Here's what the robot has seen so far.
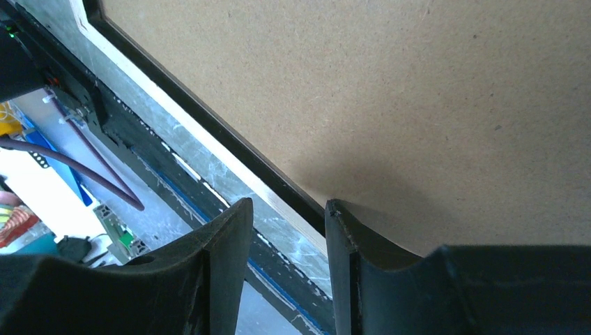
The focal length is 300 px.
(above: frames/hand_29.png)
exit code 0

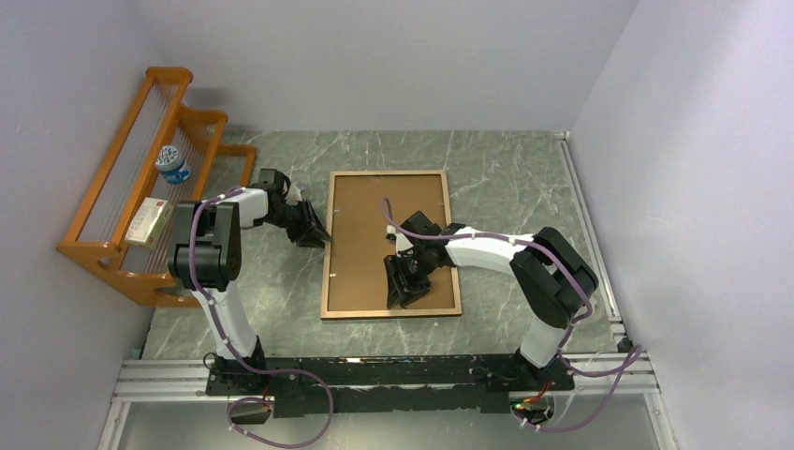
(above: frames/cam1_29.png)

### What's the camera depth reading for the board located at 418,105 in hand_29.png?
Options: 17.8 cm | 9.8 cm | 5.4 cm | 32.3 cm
9.8 cm

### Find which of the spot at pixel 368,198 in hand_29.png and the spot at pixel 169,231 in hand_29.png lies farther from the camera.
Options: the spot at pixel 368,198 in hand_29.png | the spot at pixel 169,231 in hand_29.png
the spot at pixel 169,231 in hand_29.png

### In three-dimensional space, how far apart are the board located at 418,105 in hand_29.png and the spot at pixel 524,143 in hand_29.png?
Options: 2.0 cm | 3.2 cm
3.2 cm

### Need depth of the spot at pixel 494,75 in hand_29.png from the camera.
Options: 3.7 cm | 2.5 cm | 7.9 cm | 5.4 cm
7.9 cm

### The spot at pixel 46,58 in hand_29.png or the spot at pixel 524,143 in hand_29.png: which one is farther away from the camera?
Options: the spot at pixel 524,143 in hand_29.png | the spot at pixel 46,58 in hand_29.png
the spot at pixel 46,58 in hand_29.png

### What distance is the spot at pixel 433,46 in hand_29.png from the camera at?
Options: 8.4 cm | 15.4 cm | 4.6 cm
8.4 cm

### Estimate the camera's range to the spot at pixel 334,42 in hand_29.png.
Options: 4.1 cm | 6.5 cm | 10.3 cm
10.3 cm

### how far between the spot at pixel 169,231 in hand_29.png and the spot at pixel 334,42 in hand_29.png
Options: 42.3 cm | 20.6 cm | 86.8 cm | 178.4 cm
42.3 cm

